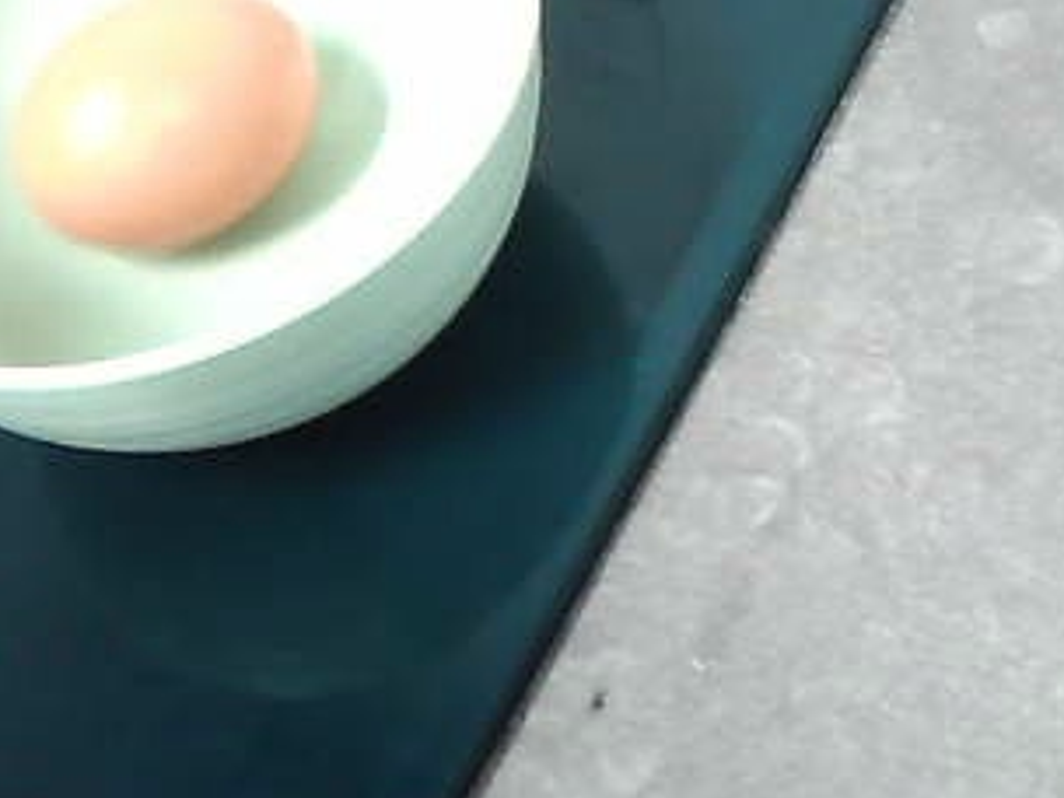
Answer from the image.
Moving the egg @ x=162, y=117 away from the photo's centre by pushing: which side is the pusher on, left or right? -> right
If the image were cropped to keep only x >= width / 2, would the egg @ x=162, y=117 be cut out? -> yes
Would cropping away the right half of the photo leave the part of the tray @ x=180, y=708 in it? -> yes
